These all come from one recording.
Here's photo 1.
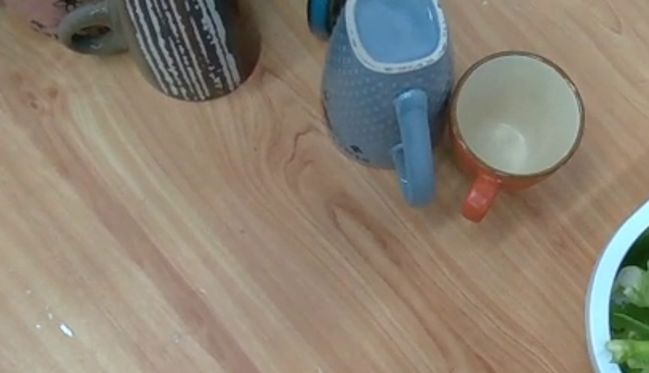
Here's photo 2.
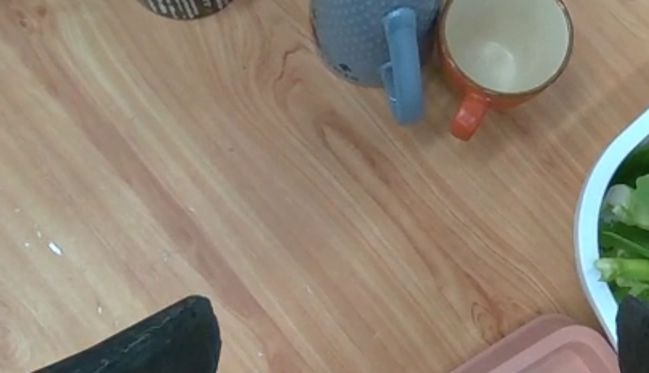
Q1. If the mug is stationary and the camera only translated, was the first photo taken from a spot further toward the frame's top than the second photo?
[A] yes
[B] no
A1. A

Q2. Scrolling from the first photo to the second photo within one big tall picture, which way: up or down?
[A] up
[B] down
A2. B

